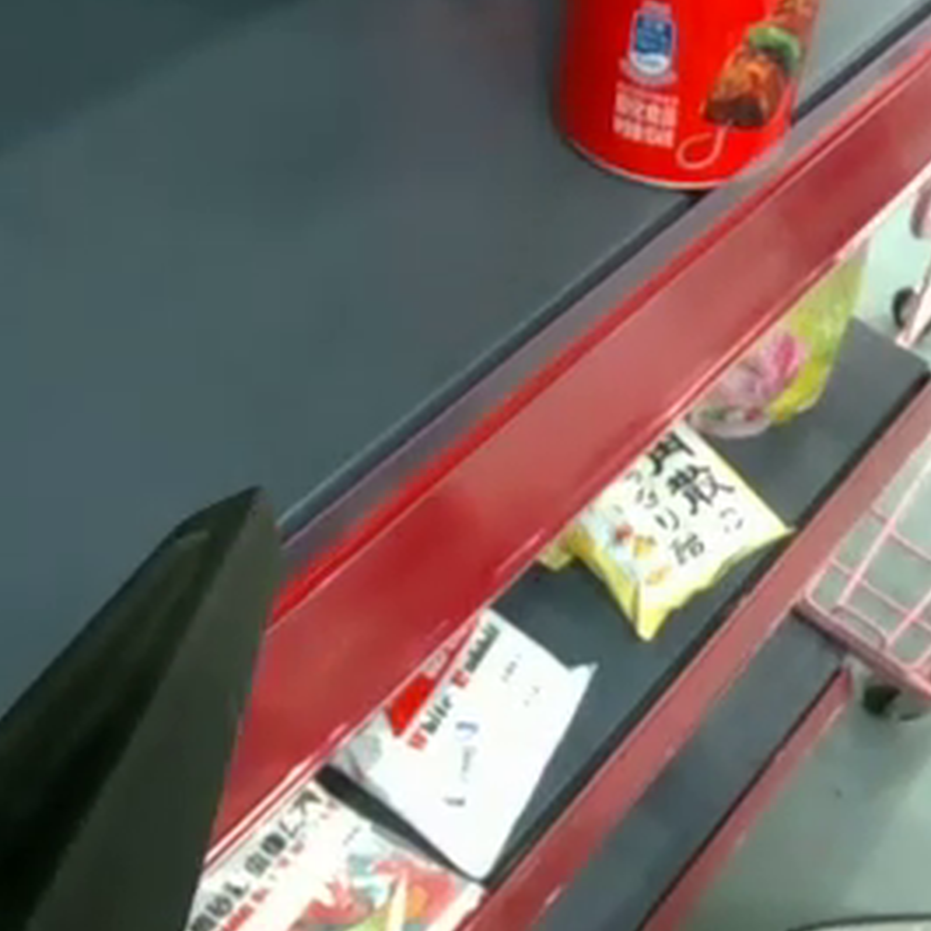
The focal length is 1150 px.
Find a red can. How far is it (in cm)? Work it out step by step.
Position in the image: (687, 5)
Edge pixels: (565, 61), (803, 61)
Size in the image = 803 − 565 = 238 px
True size ≈ 6.1 cm
Distance = focal length × true size / size in the image = 1150 × 6.1 / 238 = 29.5 cm
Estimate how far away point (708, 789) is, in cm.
109.0
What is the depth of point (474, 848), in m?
0.616
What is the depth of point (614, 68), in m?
0.285
